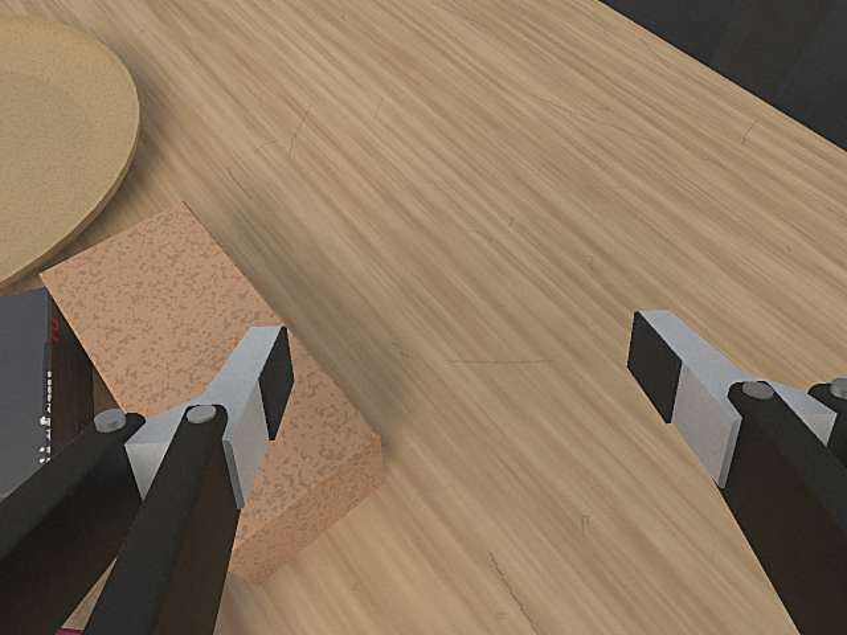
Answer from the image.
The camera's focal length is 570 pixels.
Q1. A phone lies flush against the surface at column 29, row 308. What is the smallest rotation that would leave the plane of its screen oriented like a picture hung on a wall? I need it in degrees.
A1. approx. 90 degrees

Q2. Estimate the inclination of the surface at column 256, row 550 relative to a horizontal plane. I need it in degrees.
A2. approx. 90 degrees

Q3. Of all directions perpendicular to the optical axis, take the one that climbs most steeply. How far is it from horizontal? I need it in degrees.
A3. approx. 32 degrees

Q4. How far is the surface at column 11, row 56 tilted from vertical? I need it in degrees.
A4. approx. 72 degrees

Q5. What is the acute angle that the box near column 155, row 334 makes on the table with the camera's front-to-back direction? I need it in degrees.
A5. approx. 43 degrees

